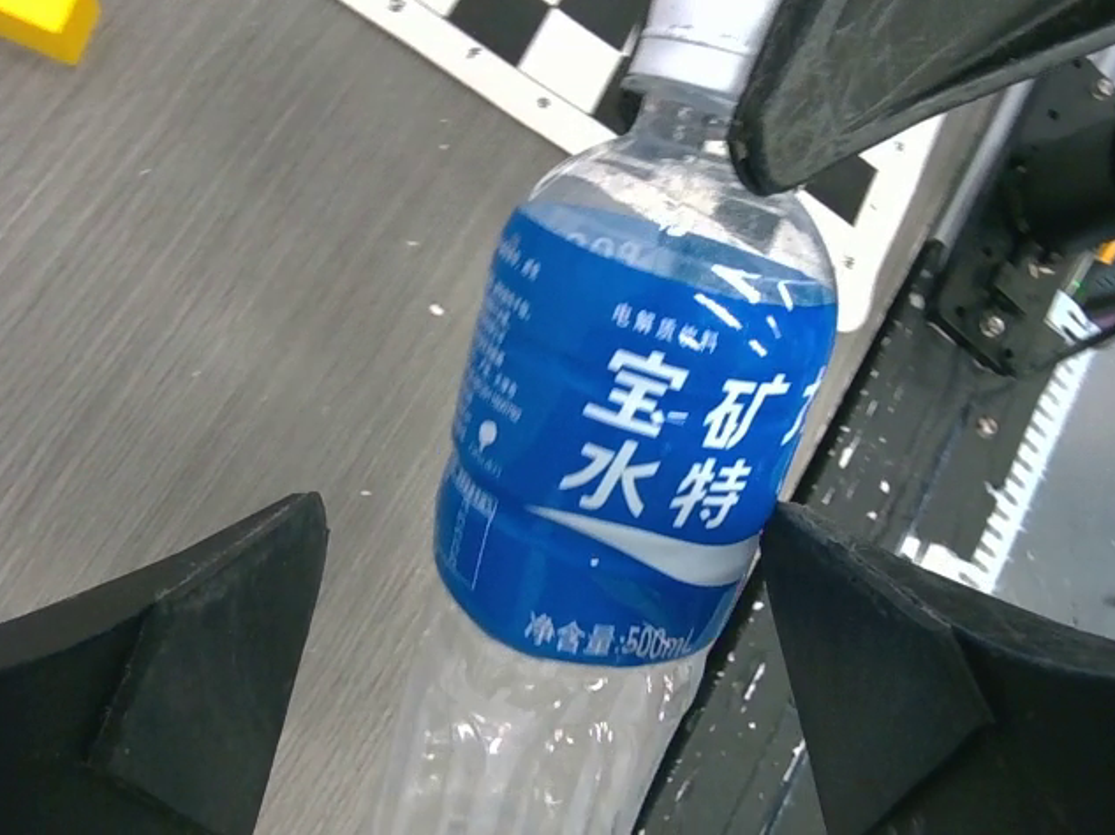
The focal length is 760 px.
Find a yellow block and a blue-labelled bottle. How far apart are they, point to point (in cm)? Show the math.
Yellow block: at (51, 25), depth ≈ 25.5 cm
Blue-labelled bottle: at (654, 332), depth ≈ 10.7 cm
Offset across the image ≈ 21.9 cm
Depth offset = 25.5 - 10.7 = 14.8 cm
Distance = √(offset across the image² + depth offset²) = √(21.9² + 14.8²) = 26.4 cm
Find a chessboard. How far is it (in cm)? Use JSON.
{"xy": [534, 46], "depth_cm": 33.8}
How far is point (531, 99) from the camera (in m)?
0.335
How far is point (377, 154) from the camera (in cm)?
31.3
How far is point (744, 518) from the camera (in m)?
0.122
